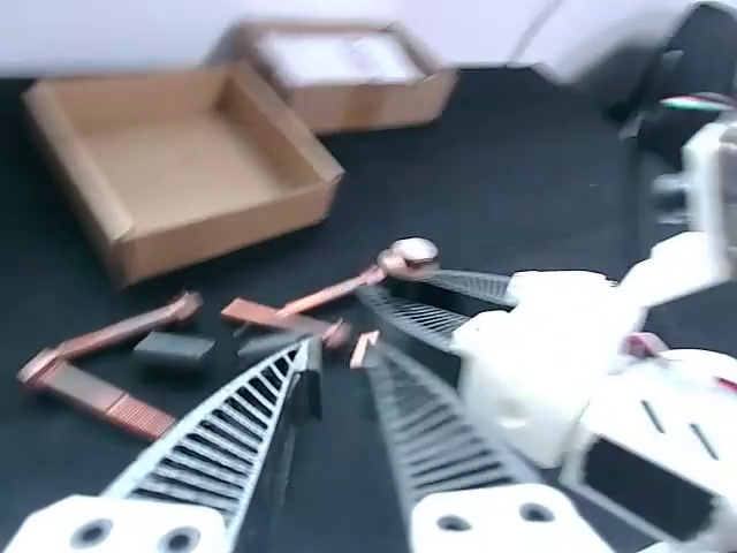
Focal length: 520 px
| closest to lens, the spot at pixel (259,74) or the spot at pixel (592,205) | The spot at pixel (259,74) |
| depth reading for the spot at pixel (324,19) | 20.9 inches |
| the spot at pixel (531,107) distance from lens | 26.6 inches |
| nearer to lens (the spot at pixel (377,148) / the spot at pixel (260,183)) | The spot at pixel (260,183) |
